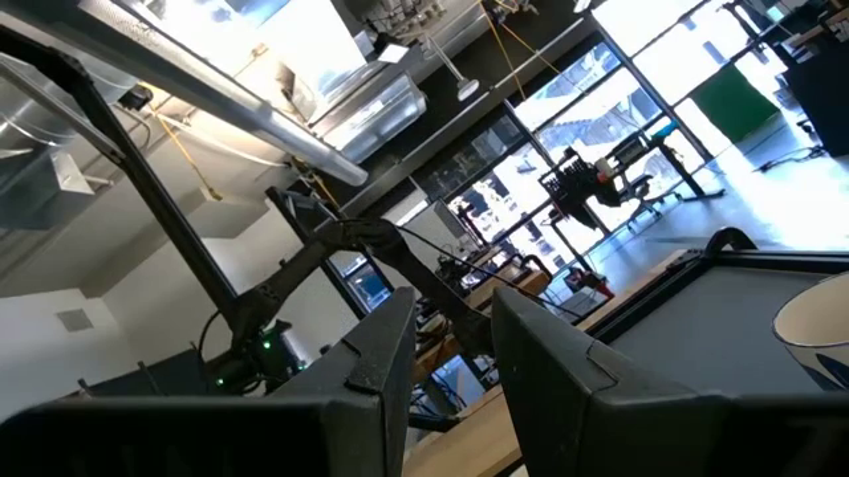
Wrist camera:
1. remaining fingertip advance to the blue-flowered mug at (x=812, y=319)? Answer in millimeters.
~140 mm.
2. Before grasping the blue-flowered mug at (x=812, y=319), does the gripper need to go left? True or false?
False.
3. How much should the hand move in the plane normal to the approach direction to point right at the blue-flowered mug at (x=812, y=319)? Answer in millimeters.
233 mm right, then 85 mm down.
